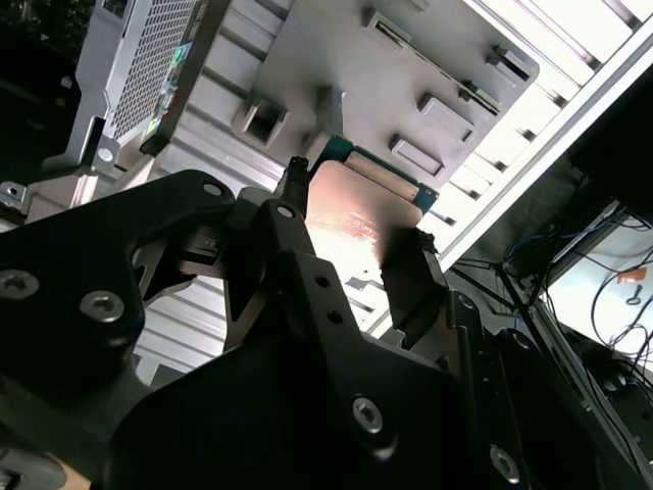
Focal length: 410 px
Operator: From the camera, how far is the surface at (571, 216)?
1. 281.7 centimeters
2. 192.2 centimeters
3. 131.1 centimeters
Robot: 3.
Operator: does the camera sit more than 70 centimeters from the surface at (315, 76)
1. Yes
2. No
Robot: 2.
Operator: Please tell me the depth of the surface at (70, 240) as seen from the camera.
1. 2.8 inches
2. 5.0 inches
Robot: 1.
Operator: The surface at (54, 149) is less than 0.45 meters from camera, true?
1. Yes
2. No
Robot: 1.
